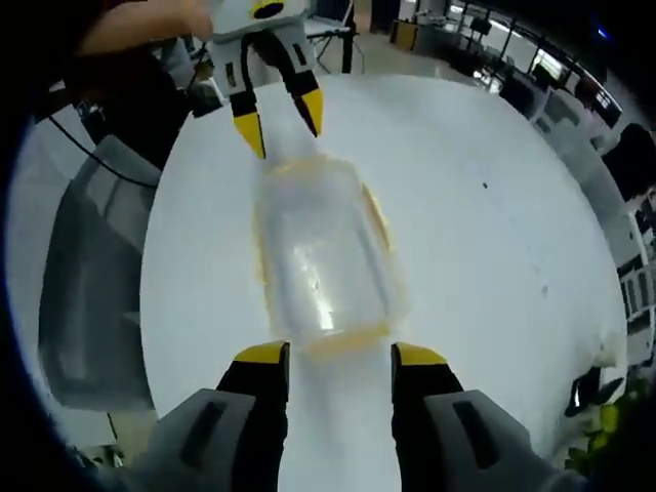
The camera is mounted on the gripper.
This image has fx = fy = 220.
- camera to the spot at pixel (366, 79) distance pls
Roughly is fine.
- about 0.47 m
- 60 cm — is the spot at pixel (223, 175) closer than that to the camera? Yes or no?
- yes
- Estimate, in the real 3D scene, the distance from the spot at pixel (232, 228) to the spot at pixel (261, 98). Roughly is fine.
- about 0.38 m
